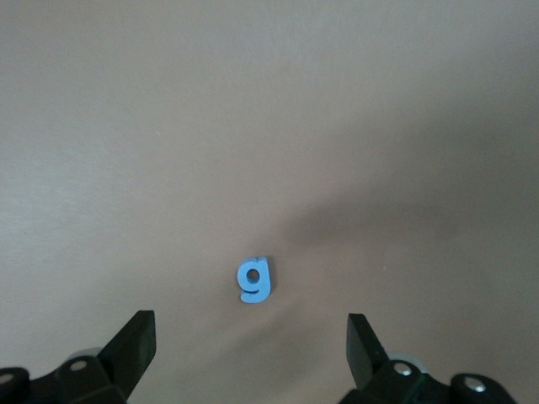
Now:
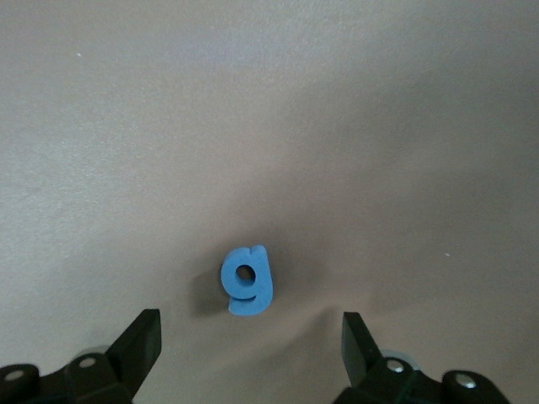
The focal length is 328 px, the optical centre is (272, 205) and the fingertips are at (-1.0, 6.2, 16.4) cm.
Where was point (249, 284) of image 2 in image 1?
[255, 282]
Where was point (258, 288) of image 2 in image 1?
[261, 285]
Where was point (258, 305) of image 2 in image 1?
[260, 296]
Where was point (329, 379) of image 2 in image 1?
[305, 352]
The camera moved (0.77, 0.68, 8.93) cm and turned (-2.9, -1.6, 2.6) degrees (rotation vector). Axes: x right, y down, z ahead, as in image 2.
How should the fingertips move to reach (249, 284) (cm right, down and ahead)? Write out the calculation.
Match in image 1: (255, 282)
Lens distortion: small
Without the rotation = (255, 282) rotated by (2.9, 1.6, -2.6) degrees = (267, 265)
Disparity in y = 265 - 284 = -19 px
Pixels from centre = 265 - 205 = 60 px
Depth = (focal length * move down - pixels from centre * move ahead) / disparity = (328 * 0.68 - 60 * 8.93) / (-19) = (223.04 - 535.8) / (-19) = -312.76 / (-19) = 16.5 cm
Right of the camera = (x - centre x) * depth / focal length = (249 - 272) * 16.5 / 328 = -1.2 cm
Down from the camera = (y - centre y) * depth / focal length = (284 - 205) * 16.5 / 328 = 4.0 cm
From the fingertips = (right, down, depth) - fingertips = (-1.2, 4.0, 16.5) - (-1.0, 6.2, 16.4) = (-0.2, -2.2, 0.1) cm
If I closed now, would that point be between the fingertips? no
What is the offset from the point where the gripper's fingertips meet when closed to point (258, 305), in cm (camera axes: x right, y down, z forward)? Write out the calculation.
Match in image 1: (260, 296)
Lens distortion: small
Without the rotation = (260, 296) rotated by (2.9, 1.6, -2.6) degrees = (273, 279)
Disparity in y = 279 - 305 = -26 px
Pixels from centre = 279 - 205 = 74 px
Depth = (focal length * move down - pixels from centre * move ahead) / disparity = (328 * 0.68 - 74 * 8.93) / (-26) = (223.04 - 660.82) / (-26) = -437.78 / (-26) = 16.8 cm
Right of the camera = (x - centre x) * depth / focal length = (258 - 272) * 16.8 / 328 = -0.7 cm
Down from the camera = (y - centre y) * depth / focal length = (305 - 205) * 16.8 / 328 = 5.1 cm
From the fingertips = (right, down, depth) - fingertips = (-0.7, 5.1, 16.8) - (-1.0, 6.2, 16.4) = (0.3, -1.1, 0.4) cm
If I closed now, would that point be between the fingertips? maybe
